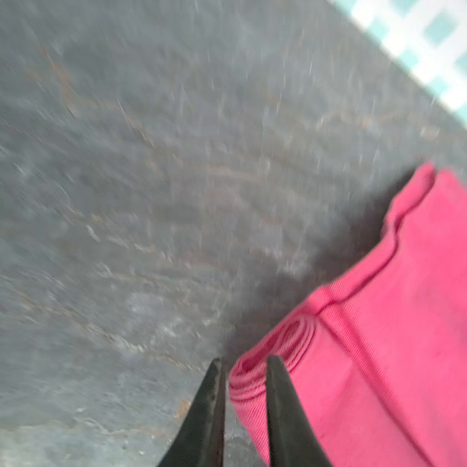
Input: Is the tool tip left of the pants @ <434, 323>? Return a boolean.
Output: True
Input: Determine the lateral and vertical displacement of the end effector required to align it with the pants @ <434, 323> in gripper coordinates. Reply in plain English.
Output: In gripper coordinates, pointing the fingers straight at the pants @ <434, 323> calls for a shift of 0.171 meters right and 0.093 meters down.
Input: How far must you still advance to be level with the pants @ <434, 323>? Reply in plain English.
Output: In the pointing direction, the distance still to close between the jaws and the pants @ <434, 323> is 0.112 meters.
